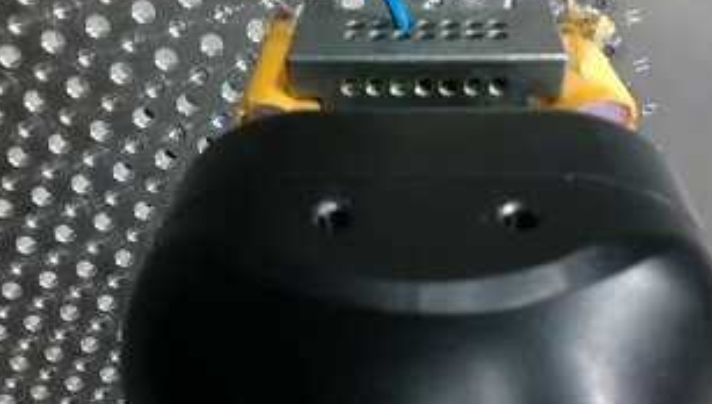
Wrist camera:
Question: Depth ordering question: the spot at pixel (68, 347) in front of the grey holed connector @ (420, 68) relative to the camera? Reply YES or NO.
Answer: NO.

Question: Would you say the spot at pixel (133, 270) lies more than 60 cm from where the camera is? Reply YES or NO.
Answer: NO.

